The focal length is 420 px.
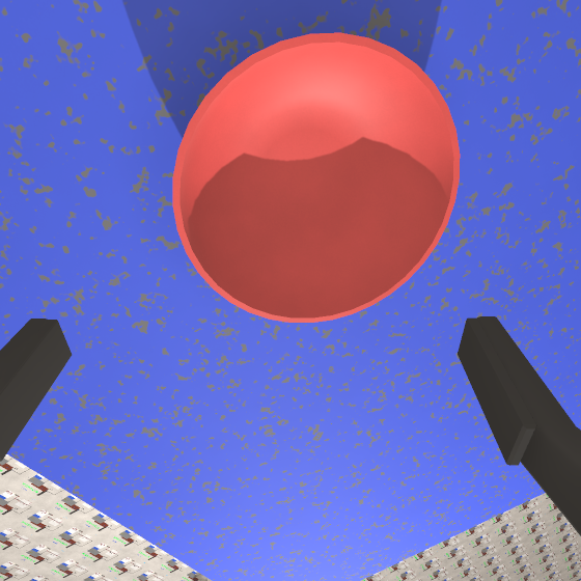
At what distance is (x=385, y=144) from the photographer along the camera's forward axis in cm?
21.1

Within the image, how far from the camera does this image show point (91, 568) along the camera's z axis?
76.54 inches

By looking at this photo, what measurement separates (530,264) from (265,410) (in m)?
0.206

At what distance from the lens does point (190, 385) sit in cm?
27.7

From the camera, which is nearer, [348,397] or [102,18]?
[102,18]

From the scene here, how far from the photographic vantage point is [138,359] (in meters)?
0.258

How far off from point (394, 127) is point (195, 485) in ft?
0.952

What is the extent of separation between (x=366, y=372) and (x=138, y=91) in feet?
0.732

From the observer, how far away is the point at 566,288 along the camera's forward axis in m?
0.298

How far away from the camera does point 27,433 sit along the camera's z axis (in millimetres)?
271

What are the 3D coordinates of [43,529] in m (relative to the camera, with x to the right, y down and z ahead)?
(-1.021, 0.987, 1.744)

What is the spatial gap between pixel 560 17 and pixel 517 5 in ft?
0.083

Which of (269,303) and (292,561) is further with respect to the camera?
(292,561)

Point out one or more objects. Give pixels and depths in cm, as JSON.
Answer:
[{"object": "bowl", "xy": [315, 177], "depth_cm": 21.7}]

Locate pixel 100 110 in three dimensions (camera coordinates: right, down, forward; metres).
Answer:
(-0.084, -0.080, 0.187)

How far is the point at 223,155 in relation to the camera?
0.197 metres

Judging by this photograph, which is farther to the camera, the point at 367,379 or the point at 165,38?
the point at 367,379

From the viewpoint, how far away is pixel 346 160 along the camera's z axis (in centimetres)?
21.6
